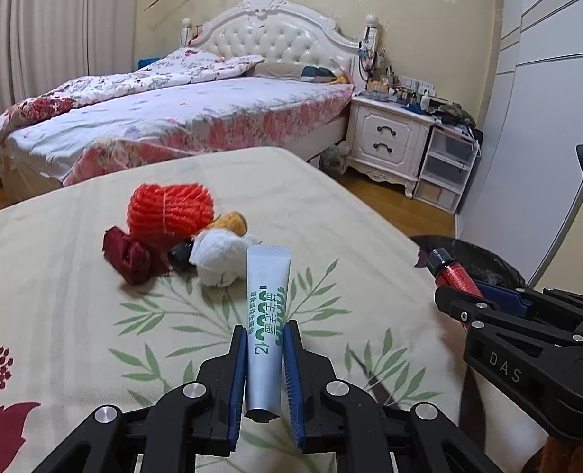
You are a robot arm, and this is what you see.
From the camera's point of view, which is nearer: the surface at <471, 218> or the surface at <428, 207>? The surface at <471, 218> is in front.
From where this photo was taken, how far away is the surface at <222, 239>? Roughly 0.2 m.
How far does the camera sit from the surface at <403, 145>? About 1.7 m.
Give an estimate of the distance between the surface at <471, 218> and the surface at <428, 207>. Best guess: 0.5 m.
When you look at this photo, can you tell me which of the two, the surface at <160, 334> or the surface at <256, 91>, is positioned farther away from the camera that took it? The surface at <256, 91> is farther.
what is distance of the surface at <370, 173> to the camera That's 1.9 m.
